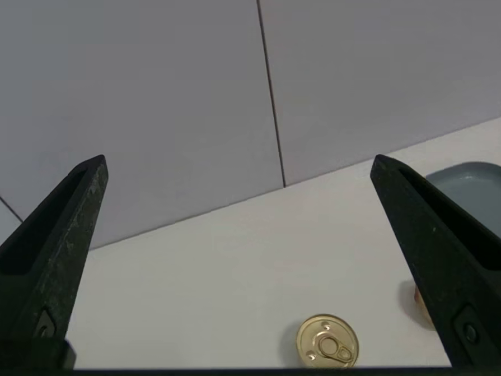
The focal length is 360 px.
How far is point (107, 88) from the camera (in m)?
0.434
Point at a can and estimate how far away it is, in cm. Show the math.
Location: (327, 341)
Endpoints: (295, 340), (357, 340)
Size in the image = 357 - 295 = 62 px
Physical size ≈ 6.5 cm
Distance = focal length · physical size / size in the image = 360 · 6.5 / 62 = 37.7 cm
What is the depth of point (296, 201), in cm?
59.3
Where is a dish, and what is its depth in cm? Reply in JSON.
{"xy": [491, 196], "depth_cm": 50.0}
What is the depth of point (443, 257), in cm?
8.4
